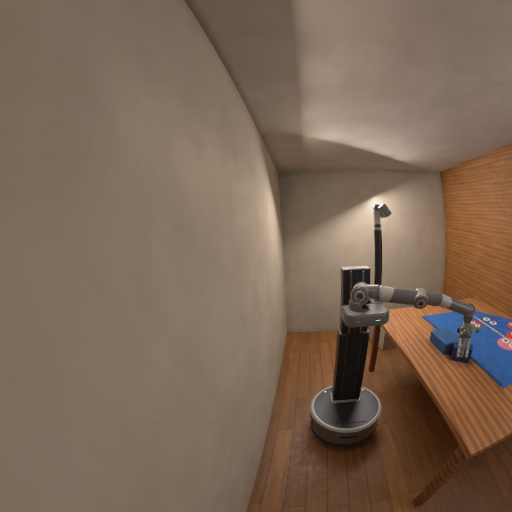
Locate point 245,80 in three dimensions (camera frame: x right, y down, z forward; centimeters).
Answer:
(-6.0, -100.6, 101.5)

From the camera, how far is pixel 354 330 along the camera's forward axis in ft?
4.622

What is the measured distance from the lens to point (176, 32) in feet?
1.352

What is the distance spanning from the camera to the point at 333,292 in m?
3.320

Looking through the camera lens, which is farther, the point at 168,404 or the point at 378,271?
the point at 378,271

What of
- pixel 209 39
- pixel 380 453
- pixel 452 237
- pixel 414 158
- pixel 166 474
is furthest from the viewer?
pixel 452 237

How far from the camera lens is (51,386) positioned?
0.162m

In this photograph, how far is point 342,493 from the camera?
2.580ft

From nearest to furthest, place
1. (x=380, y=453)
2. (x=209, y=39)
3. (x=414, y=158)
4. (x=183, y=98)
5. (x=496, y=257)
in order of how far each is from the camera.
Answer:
1. (x=183, y=98)
2. (x=209, y=39)
3. (x=380, y=453)
4. (x=496, y=257)
5. (x=414, y=158)

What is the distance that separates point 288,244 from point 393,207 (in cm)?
177.9

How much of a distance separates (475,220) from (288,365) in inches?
126.95

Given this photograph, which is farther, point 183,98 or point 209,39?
point 209,39

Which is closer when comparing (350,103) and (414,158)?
(350,103)

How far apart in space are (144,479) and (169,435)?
132 millimetres

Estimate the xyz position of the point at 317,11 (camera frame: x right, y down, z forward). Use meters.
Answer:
(0.245, -0.973, 0.484)

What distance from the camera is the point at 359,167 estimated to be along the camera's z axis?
2940 mm

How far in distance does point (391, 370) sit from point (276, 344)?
1440 mm

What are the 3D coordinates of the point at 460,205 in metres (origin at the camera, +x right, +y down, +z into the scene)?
(3.035, -0.749, 2.298)

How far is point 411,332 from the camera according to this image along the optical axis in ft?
5.064

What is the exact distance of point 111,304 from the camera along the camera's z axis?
30.0 centimetres

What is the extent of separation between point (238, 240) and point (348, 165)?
2612 mm

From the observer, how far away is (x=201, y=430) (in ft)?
1.689

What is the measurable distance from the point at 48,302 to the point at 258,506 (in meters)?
1.659
